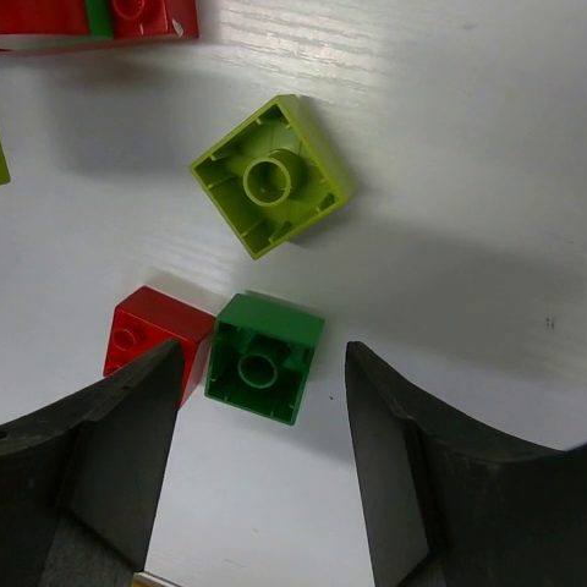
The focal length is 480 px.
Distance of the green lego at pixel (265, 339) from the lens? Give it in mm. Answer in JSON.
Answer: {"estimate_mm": 154}
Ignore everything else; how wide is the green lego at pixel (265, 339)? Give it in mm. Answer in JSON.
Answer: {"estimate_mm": 31}
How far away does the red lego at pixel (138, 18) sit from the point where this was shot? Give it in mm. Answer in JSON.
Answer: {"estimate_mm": 127}
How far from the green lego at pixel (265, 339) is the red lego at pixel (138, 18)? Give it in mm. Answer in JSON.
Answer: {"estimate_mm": 98}
